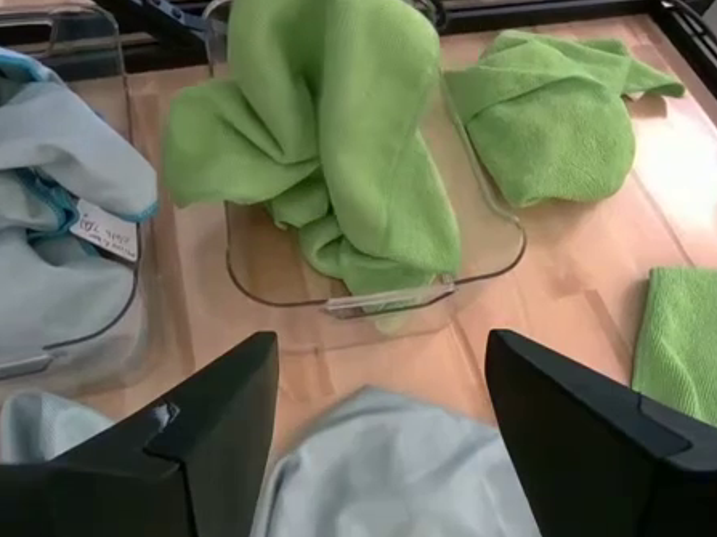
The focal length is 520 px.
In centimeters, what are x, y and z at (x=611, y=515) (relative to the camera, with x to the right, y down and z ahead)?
(3.3, 3.2, 6.9)

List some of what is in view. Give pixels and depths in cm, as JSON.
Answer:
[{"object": "green basket", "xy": [368, 273], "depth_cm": 36.7}, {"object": "white tag", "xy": [106, 234], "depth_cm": 34.2}, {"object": "blue basket", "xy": [4, 366], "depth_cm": 25.0}]

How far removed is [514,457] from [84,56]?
48.8 centimetres

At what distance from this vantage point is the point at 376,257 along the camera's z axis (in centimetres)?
36.0

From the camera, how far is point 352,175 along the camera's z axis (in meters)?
0.305

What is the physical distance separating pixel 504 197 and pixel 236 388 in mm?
401

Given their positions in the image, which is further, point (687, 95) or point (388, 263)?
point (687, 95)

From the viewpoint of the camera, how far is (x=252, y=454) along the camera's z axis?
0.083 metres

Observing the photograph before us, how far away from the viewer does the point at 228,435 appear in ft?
0.228

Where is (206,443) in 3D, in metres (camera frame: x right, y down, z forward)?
(-0.018, 0.021, 0.061)

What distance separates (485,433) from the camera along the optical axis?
0.336 metres

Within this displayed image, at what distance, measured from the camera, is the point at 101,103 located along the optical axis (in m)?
0.448

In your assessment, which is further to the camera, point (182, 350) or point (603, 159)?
point (603, 159)

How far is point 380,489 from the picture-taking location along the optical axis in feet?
1.006

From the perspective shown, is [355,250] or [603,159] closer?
[355,250]

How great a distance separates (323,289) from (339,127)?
0.445 feet

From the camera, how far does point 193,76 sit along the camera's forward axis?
0.477 m
